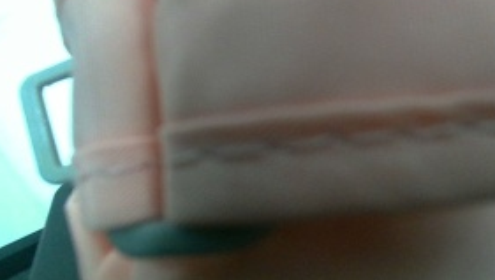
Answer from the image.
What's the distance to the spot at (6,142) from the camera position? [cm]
27.4 cm
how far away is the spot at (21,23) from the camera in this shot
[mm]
310 mm
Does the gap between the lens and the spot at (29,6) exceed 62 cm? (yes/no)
no
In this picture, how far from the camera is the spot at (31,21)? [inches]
12.2 in
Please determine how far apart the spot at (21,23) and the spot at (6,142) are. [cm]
10.1 cm
